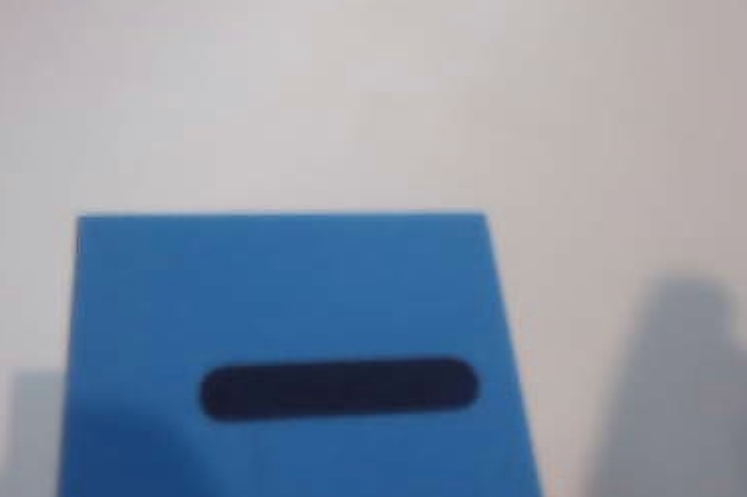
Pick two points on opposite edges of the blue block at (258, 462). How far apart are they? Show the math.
Real size ≈ 4.9 cm
Edge pixels: (62, 467), (531, 456)
Size in pixels = sqrt((531 - 62)^2 + (467 - 456)^2) = 469 px
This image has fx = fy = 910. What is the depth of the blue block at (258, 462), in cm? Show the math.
Distance = focal length * real size / size in pixels = 910 * 4.9 / 469 = 9.5 cm
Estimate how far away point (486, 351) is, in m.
0.106
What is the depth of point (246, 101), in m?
0.266
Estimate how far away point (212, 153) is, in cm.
25.8
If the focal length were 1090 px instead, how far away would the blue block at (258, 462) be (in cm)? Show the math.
Distance = focal length * real size / size in pixels = 1090 * 4.9 / 469 = 11.4 cm
